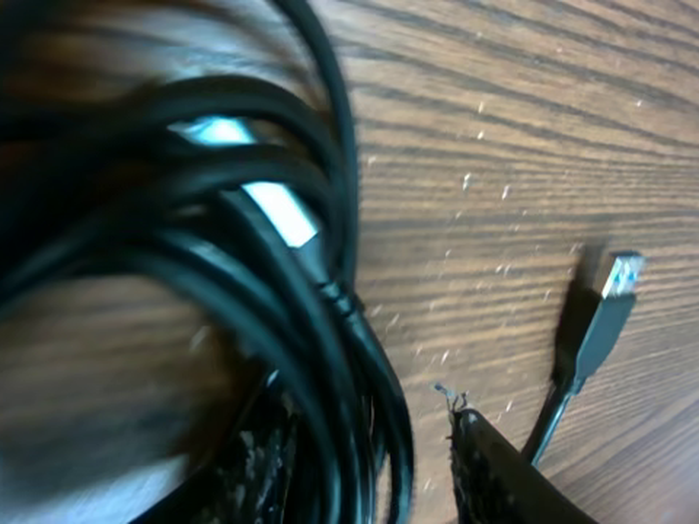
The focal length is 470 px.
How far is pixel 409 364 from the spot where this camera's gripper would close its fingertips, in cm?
2.2

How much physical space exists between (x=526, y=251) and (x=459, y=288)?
0.072ft

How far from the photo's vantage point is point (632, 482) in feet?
0.710

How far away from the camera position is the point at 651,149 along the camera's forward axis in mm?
129

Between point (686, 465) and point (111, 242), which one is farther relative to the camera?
point (686, 465)

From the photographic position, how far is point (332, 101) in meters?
0.079

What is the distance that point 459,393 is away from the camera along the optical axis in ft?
0.414

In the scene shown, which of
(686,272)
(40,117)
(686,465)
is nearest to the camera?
(40,117)

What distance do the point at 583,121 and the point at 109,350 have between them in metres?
0.112

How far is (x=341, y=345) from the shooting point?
8.7cm

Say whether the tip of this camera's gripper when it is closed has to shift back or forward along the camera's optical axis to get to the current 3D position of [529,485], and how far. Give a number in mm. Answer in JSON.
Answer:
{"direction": "back", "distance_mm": 33}

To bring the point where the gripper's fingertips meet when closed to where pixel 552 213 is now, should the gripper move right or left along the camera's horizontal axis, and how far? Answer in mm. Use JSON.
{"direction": "right", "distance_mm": 47}

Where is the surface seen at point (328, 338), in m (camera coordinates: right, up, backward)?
(-0.004, -0.013, -0.084)

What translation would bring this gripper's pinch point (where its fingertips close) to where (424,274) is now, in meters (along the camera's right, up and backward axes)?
(0.012, 0.031, -0.009)

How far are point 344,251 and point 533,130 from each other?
2.12 inches

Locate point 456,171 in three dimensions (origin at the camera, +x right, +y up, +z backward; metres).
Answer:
(0.023, 0.019, -0.098)

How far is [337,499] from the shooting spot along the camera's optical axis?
9.4cm

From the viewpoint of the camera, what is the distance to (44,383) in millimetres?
75

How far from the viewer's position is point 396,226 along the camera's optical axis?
9.6 centimetres

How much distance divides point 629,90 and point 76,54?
0.120m

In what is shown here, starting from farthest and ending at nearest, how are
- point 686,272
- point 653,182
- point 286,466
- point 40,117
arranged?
point 686,272 → point 653,182 → point 286,466 → point 40,117

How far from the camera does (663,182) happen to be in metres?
0.138

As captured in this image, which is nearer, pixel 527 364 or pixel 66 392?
pixel 66 392

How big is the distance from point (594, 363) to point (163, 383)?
121mm

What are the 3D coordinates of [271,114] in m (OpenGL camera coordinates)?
(-0.012, 0.022, -0.072)

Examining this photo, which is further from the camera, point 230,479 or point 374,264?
point 374,264

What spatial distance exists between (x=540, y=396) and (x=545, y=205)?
2.62 inches
